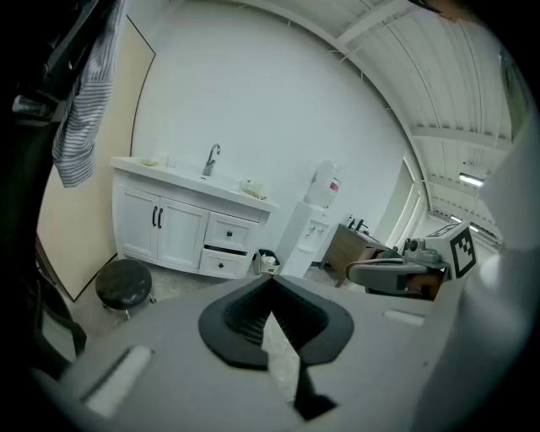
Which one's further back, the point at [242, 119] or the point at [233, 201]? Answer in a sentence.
Of the point at [242, 119] and the point at [233, 201], the more remote from the camera is the point at [242, 119].

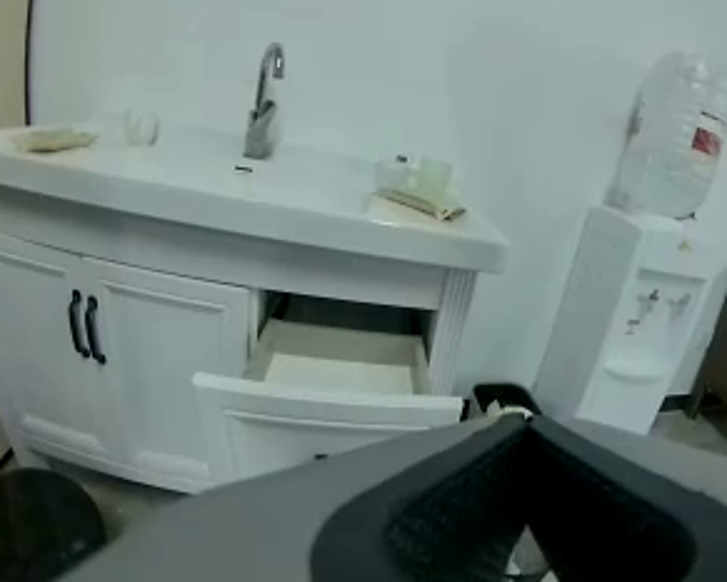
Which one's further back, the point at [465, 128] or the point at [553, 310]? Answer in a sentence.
Of the point at [465, 128] and the point at [553, 310], the more remote from the camera is the point at [553, 310].

